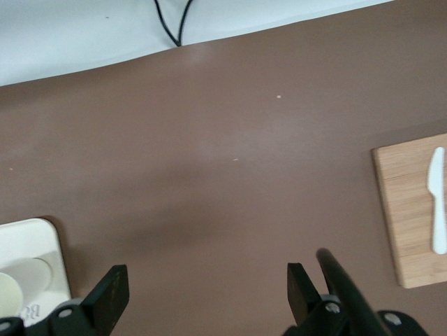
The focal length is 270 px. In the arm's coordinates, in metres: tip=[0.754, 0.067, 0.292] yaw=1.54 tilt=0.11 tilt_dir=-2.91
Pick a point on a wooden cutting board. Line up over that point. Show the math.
Wooden cutting board: pixel (408, 210)
Where the gripper would land: (222, 202)
Gap right in the picture ≈ 0.309 m
Gap up in the picture ≈ -0.015 m
Picture right, in the arm's axes = (cos(yaw), sin(yaw)) = (cos(1.54), sin(1.54)) = (0.031, 1.000)
Picture up, in the arm's axes = (-sin(yaw), cos(yaw)) = (-1.000, 0.031)
Move = gap right * picture right + gap up * picture up = 0.309 * (0.031, 1.000) + (-0.015) * (-1.000, 0.031) = (0.025, 0.309) m
New position = tip + move = (0.754, 0.067) + (0.025, 0.309) = (0.779, 0.376) m
Distance to move = sqrt(0.025^2 + 0.309^2) = 0.310 m
Lined up to begin with (within 0.02 m)? 0.310 >= 0.02, so no
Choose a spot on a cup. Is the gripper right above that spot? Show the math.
Cup: pixel (31, 274)
Where the gripper would land: (222, 202)
Gap right in the picture ≈ -0.320 m
Gap up in the picture ≈ -0.116 m
Picture right, in the arm's axes = (cos(yaw), sin(yaw)) = (cos(1.54), sin(1.54)) = (0.031, 1.000)
Picture up, in the arm's axes = (-sin(yaw), cos(yaw)) = (-1.000, 0.031)
Move = gap right * picture right + gap up * picture up = -0.320 * (0.031, 1.000) + (-0.116) * (-1.000, 0.031) = (0.106, -0.324) m
New position = tip + move = (0.754, 0.067) + (0.106, -0.324) = (0.860, -0.257) m
Distance to move = sqrt(0.106^2 + (-0.324)^2) = 0.341 m
Lined up (within 0.02 m)? 0.341 >= 0.02, so no
